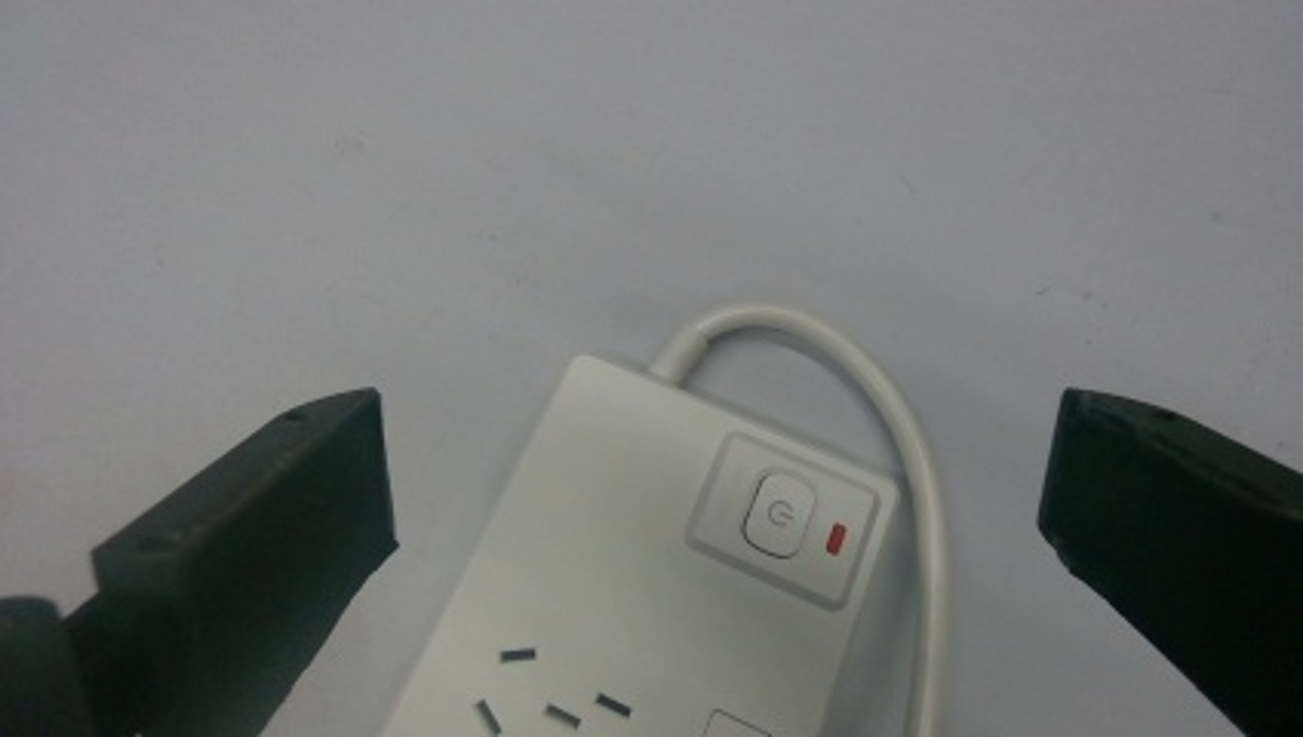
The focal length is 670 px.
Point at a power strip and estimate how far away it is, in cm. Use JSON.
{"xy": [653, 606], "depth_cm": 14.8}
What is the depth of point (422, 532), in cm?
17.8
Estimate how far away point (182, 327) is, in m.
0.20
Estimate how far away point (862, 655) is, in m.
0.17
